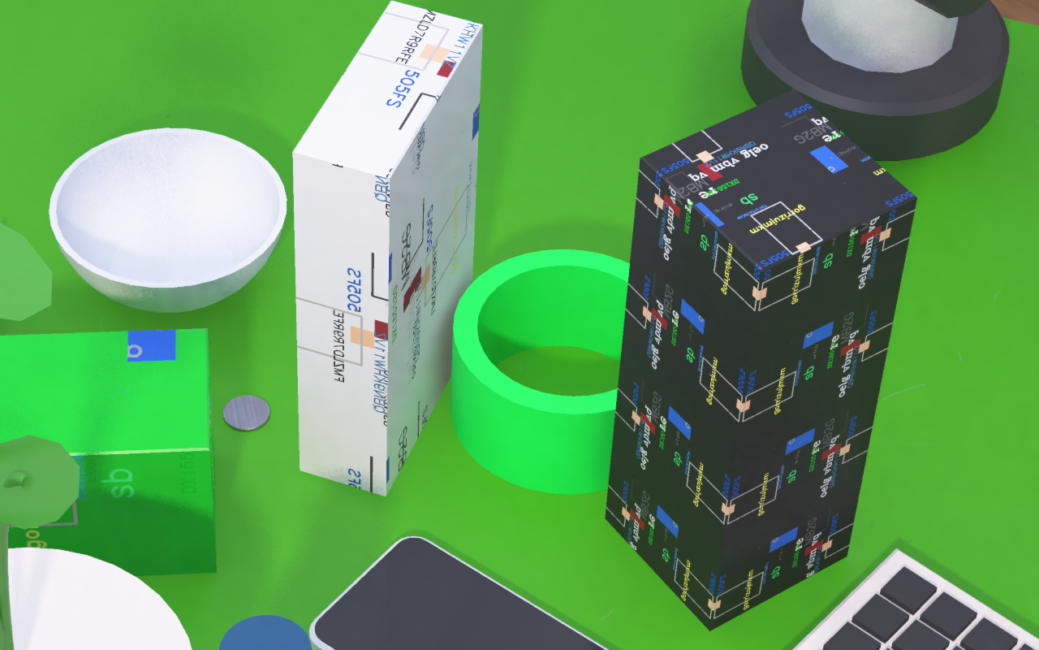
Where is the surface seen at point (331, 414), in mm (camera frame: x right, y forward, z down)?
(-75, 1091, 36)

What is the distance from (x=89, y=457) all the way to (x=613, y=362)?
0.253m

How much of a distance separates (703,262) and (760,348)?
37 millimetres

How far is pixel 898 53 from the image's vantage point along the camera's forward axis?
125.9 centimetres

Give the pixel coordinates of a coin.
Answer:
(246, 413)

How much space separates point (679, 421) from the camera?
1.024m

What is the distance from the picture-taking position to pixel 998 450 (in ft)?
3.765

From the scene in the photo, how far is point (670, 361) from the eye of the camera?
3.320 feet

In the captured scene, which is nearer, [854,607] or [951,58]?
[854,607]

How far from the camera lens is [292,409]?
1.147m

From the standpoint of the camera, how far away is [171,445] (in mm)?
1031

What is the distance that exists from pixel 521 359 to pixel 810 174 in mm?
239

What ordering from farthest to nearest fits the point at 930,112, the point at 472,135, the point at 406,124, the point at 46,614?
the point at 930,112 > the point at 472,135 > the point at 406,124 > the point at 46,614

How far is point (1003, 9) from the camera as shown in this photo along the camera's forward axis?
2.212 metres

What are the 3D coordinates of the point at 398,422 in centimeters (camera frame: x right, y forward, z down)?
(-4.9, 110.0, 4.0)

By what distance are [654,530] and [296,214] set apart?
0.632ft

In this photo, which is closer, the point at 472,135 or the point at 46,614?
the point at 46,614

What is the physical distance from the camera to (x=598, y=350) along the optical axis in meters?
1.178
